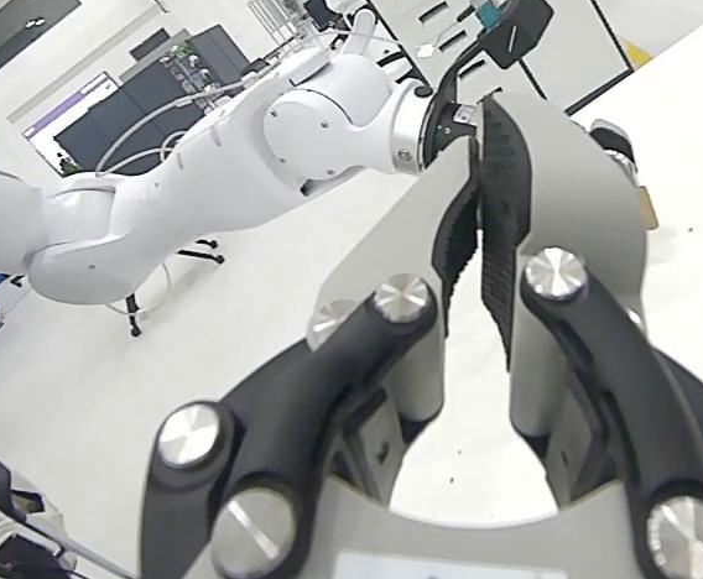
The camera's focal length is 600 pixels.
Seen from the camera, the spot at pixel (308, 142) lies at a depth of 45.5 cm.
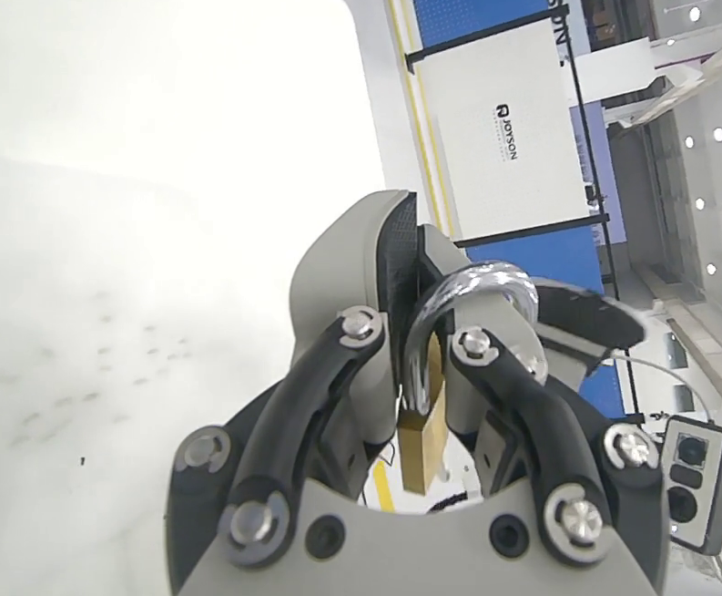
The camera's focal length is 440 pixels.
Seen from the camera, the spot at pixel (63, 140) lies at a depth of 25.3 cm.
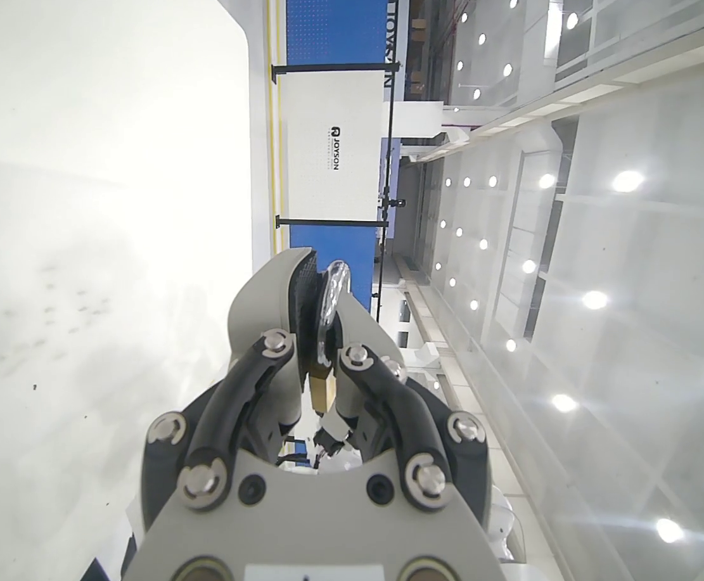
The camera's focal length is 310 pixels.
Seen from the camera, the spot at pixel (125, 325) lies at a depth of 28.8 cm.
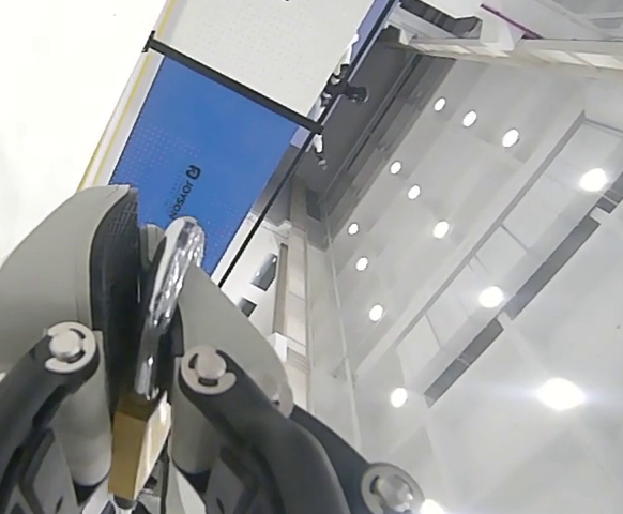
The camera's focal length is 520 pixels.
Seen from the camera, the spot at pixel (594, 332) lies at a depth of 769.7 cm.
